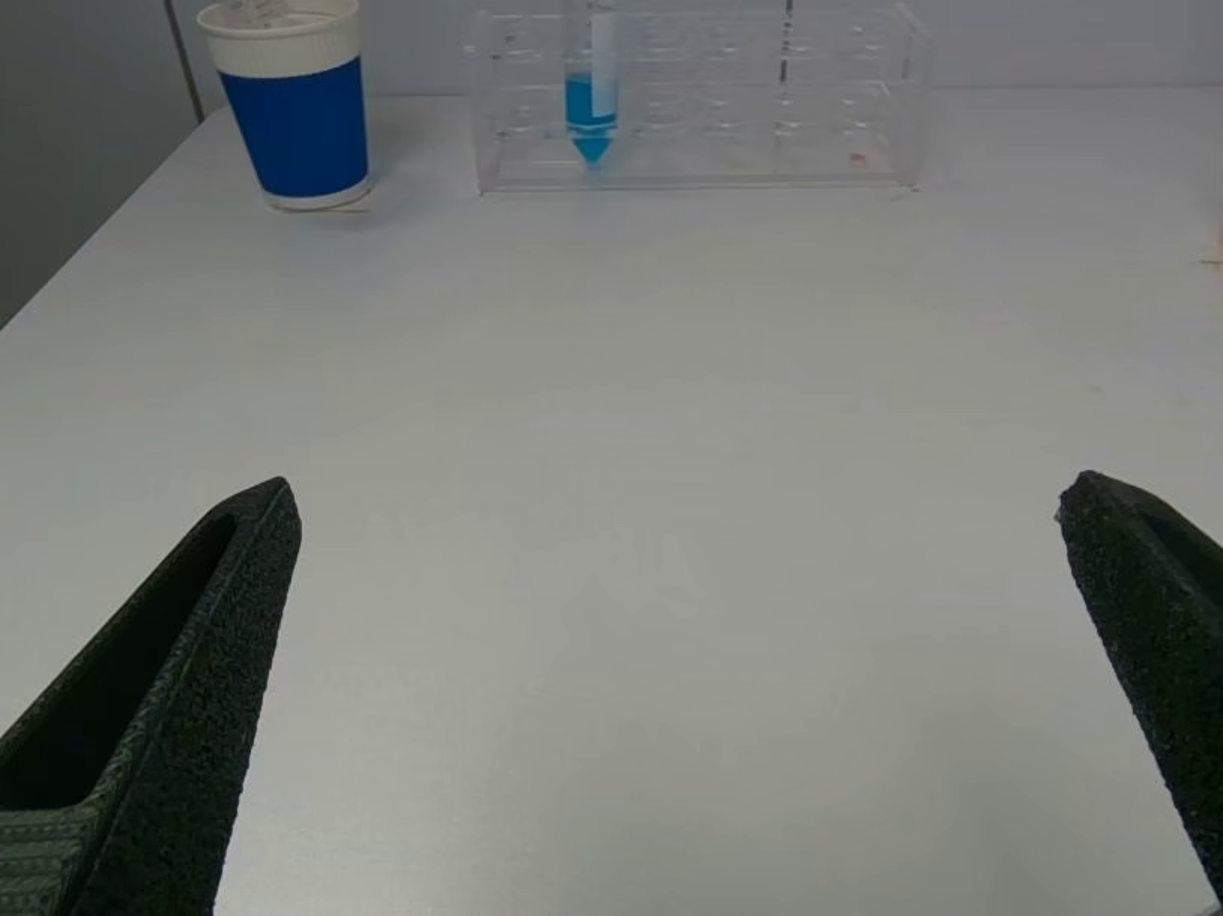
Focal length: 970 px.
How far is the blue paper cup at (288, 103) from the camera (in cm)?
47.8
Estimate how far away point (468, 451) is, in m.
0.357
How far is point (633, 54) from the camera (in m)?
0.546
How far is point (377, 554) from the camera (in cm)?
31.6
